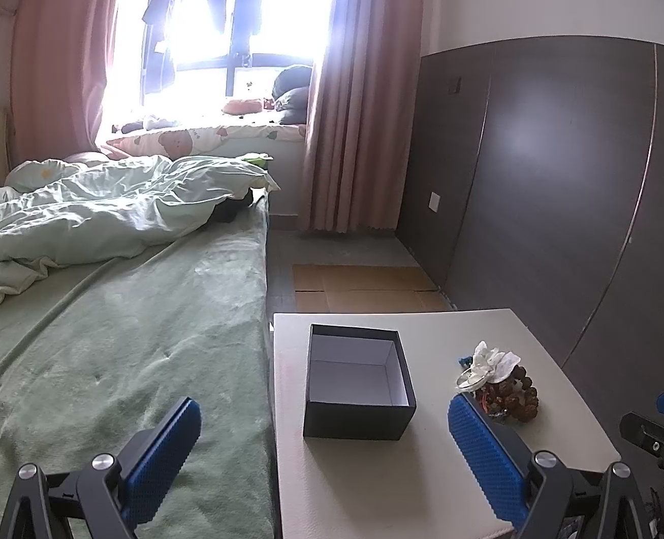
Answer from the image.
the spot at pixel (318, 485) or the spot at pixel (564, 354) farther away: The spot at pixel (564, 354)
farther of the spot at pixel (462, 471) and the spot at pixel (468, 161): The spot at pixel (468, 161)
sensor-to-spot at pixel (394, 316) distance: 49 cm
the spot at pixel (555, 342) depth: 74 cm
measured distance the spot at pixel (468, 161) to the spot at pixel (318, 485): 132 cm
